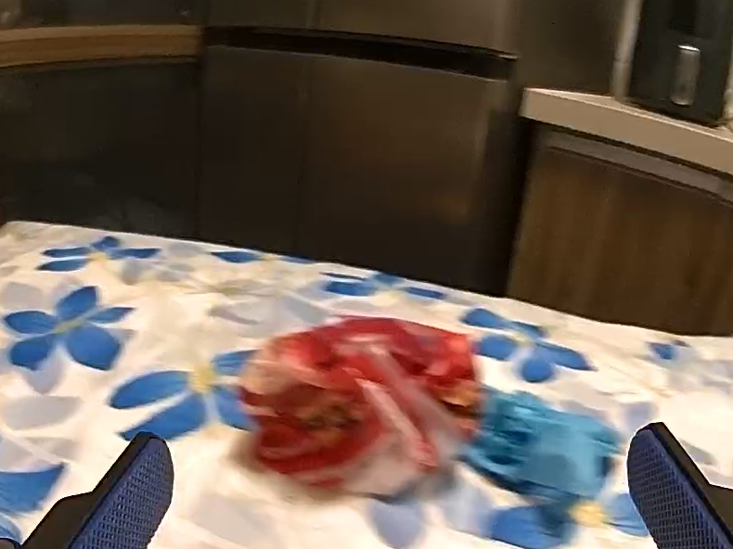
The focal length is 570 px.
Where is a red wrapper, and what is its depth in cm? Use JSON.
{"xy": [353, 403], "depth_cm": 22.6}
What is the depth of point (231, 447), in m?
0.254
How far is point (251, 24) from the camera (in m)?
1.011
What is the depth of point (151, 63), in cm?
109.7
